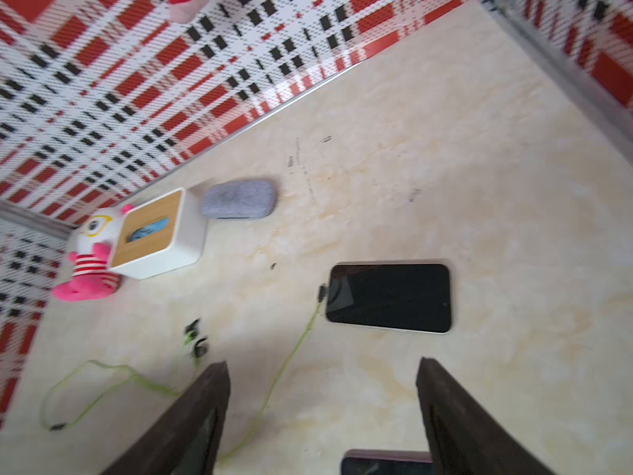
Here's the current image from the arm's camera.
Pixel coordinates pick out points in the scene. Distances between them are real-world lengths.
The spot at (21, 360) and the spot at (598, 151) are 1178 millimetres apart.
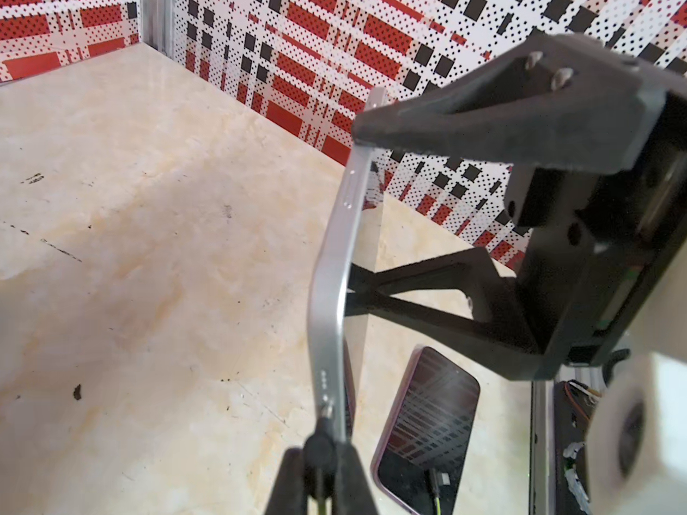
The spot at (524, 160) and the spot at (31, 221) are 409 millimetres apart.
